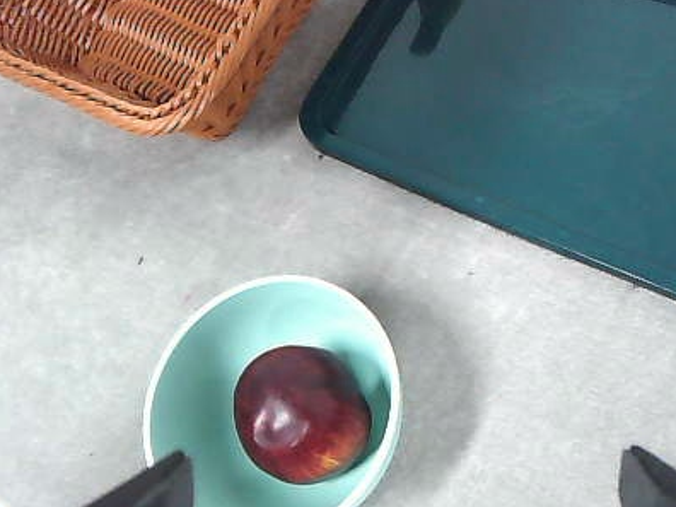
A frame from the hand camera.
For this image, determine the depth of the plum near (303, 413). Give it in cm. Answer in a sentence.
The distance from the camera to the plum near (303, 413) is 32.8 cm.
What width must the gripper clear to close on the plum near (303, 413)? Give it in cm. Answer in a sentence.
To fit around the plum near (303, 413), the fingers should spread 5.6 cm.
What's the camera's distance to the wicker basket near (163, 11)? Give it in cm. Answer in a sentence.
The distance between the camera and the wicker basket near (163, 11) comes out to 50.6 cm.
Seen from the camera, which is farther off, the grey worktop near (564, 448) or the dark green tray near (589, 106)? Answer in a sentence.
Of the grey worktop near (564, 448) and the dark green tray near (589, 106), the more remote from the camera is the dark green tray.
